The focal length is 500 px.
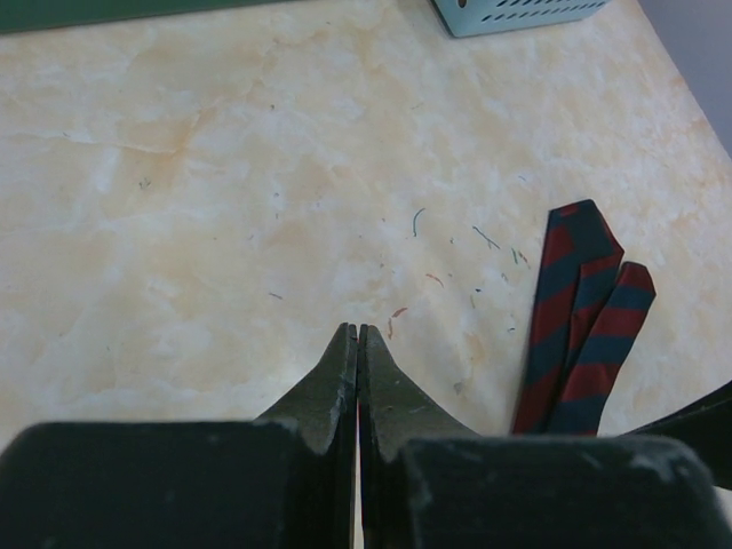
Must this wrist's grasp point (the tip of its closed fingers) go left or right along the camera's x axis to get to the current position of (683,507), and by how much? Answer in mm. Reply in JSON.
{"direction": "right", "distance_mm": 22}

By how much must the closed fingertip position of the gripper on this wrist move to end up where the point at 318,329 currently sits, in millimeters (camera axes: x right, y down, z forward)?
(-22, 10, 108)

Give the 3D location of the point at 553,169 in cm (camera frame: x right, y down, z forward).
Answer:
(14.4, -8.1, 38.4)

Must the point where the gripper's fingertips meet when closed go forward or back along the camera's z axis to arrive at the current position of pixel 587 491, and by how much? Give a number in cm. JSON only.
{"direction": "back", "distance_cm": 11.8}

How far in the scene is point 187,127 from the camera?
0.835 ft

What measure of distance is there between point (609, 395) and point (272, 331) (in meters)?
0.243

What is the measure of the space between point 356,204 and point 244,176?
66 mm

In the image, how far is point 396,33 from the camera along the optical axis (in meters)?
0.345

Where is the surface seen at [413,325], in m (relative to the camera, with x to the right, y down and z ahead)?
(0.027, 0.029, 0.286)

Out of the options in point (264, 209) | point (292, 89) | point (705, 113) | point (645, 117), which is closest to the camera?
point (264, 209)

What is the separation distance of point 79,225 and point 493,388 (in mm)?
239

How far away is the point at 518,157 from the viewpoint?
369 mm

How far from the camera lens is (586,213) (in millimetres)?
380

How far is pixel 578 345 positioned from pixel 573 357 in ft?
0.034

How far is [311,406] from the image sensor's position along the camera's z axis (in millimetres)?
85

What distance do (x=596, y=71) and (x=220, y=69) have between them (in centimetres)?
35.0

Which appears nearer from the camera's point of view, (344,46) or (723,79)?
(344,46)

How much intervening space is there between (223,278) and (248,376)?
49mm

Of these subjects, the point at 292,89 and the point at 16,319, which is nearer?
the point at 16,319

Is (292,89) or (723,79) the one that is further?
(723,79)

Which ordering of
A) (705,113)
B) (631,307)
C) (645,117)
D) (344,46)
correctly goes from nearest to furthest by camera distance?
(344,46), (631,307), (645,117), (705,113)

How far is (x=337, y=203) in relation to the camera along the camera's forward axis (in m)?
0.284

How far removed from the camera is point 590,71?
17.61 inches

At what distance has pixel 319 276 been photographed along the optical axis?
26.6 centimetres

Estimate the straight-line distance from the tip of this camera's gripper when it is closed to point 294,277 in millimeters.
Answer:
117

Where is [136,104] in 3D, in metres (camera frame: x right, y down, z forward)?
(-0.116, -0.085, 0.245)

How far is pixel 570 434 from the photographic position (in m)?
0.304
